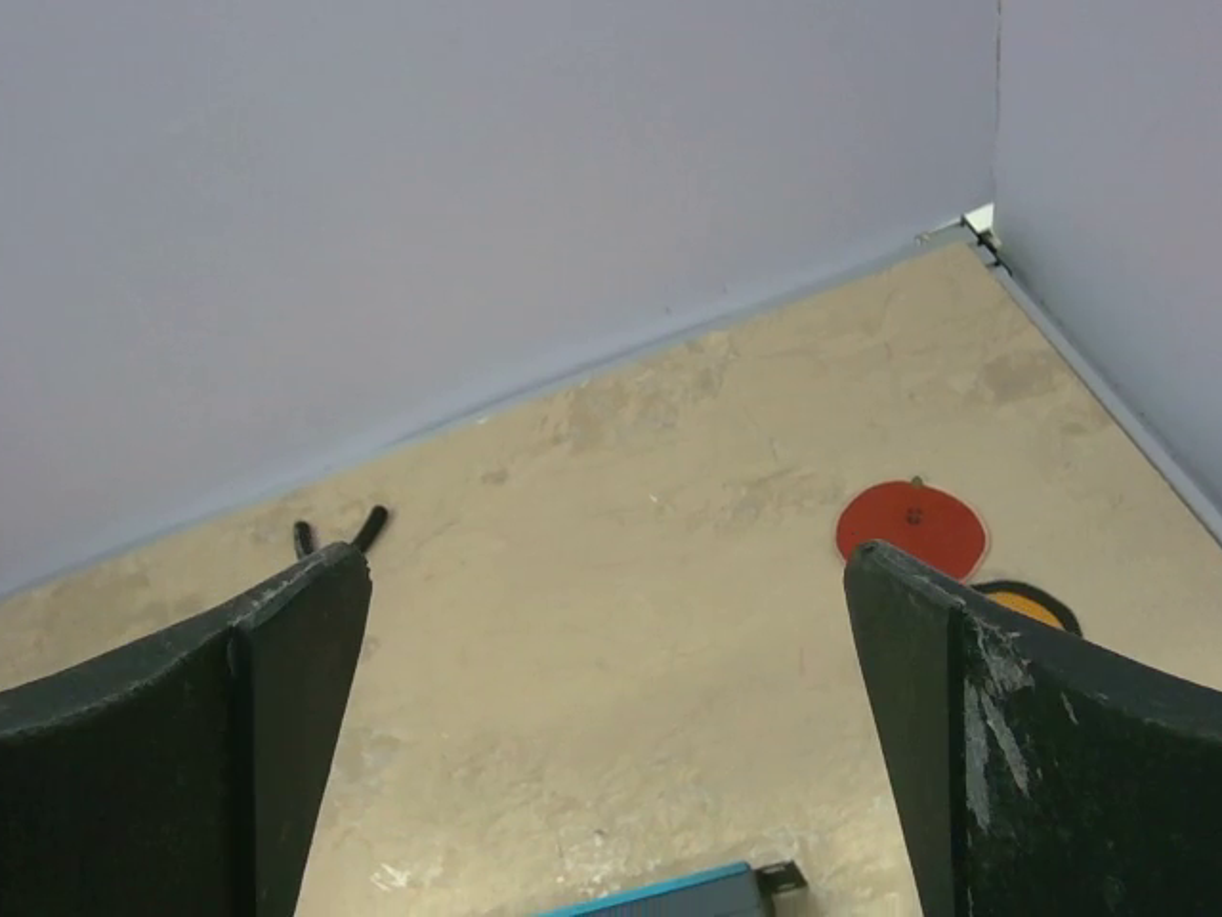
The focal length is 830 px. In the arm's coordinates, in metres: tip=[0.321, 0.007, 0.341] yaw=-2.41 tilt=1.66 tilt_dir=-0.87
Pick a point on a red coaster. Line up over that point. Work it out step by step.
Red coaster: pixel (905, 514)
Where the gripper would land: below the image
Offset right in the image ≈ 0.078 m
Offset up in the image ≈ 0.241 m
Image right, in the arm's axes = (cos(yaw), sin(yaw)) = (cos(-2.41), sin(-2.41)) = (-0.744, -0.668)
Image up, in the arm's axes = (-sin(yaw), cos(yaw)) = (0.668, -0.744)
Move = offset right × image right + offset up × image up = 0.078 × (-0.744, -0.668) + 0.241 × (0.668, -0.744) = (0.103, -0.231) m
Goal = tip + move = (0.321, 0.007) + (0.103, -0.231) = (0.424, -0.224) m
Distance to move = √(0.103² + (-0.231)²) = 0.253 m
Lined up before the move (within 0.02 m)? 0.253 ≥ 0.02, so no
